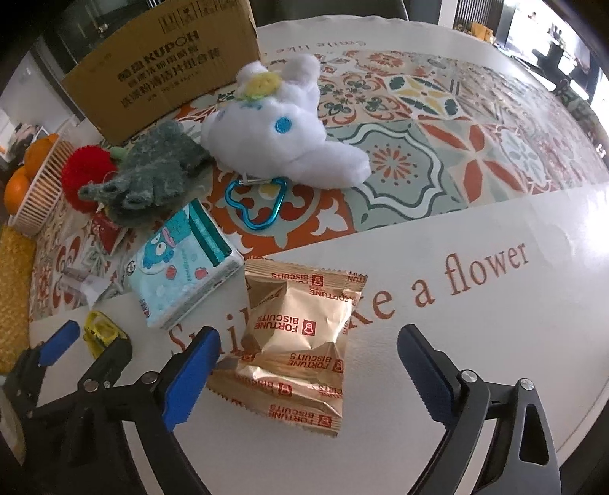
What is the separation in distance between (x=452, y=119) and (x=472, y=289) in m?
0.17

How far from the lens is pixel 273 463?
4.09 inches

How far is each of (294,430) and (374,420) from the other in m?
0.05

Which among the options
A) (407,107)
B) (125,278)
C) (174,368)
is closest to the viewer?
(174,368)

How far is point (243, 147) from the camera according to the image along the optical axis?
12.6 cm

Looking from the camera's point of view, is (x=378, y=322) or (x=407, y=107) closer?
(x=378, y=322)

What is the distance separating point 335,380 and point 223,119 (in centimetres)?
16.6

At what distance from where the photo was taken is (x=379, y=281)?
13.3 cm

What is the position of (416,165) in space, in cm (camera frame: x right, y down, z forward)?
(8.3, -7.5, 15.7)

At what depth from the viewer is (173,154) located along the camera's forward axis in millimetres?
155

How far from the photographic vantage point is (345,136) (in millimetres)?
171

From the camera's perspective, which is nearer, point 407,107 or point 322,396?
point 322,396

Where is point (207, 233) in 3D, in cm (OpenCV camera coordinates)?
(-5.6, -1.6, 12.2)

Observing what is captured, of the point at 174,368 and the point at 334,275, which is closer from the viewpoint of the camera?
the point at 174,368

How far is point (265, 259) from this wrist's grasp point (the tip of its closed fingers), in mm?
45

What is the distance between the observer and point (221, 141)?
13.2 cm

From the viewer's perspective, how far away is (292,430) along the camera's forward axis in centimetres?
11.1

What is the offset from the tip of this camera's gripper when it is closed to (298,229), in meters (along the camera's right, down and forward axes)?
(-0.007, -0.057, 0.019)

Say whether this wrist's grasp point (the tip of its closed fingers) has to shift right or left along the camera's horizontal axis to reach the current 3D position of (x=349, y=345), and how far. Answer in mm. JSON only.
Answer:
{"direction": "right", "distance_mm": 22}

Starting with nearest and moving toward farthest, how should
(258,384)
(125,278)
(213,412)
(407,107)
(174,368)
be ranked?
1. (174,368)
2. (258,384)
3. (213,412)
4. (125,278)
5. (407,107)

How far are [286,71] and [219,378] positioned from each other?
184mm

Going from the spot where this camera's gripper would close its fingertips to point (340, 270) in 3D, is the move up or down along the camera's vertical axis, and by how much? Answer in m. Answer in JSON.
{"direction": "up", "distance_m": 0.032}

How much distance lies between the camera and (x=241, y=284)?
14.0cm

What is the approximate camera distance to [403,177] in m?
0.15

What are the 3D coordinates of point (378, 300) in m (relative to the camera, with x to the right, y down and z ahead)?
(0.041, 0.022, 0.130)

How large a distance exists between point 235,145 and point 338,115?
0.11 m

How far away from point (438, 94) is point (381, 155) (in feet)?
0.49
